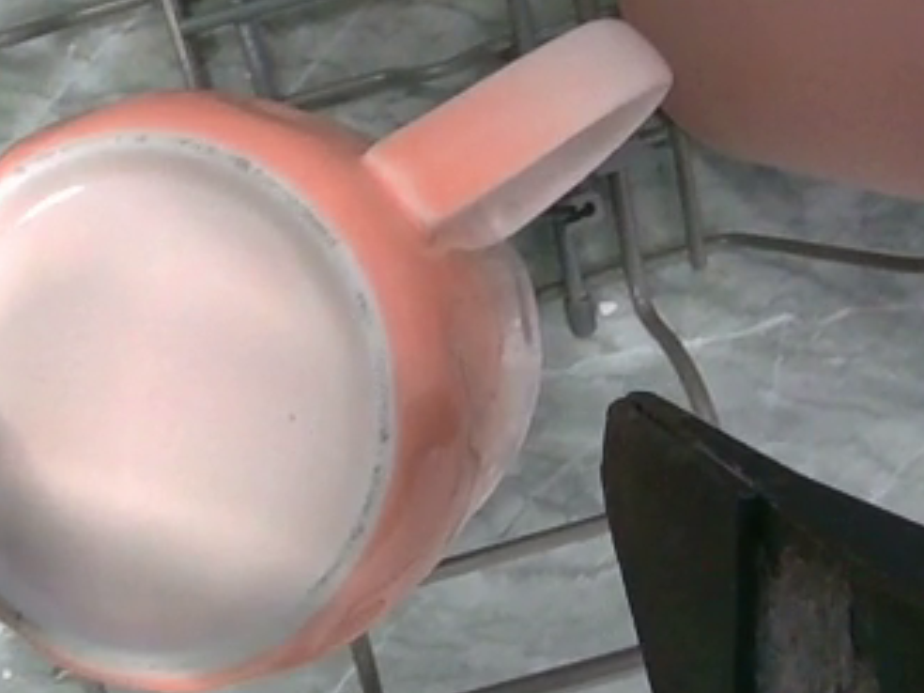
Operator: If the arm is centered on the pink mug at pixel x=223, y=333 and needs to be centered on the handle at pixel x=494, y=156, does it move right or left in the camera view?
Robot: right
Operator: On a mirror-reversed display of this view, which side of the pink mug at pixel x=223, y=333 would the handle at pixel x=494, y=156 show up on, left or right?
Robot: left
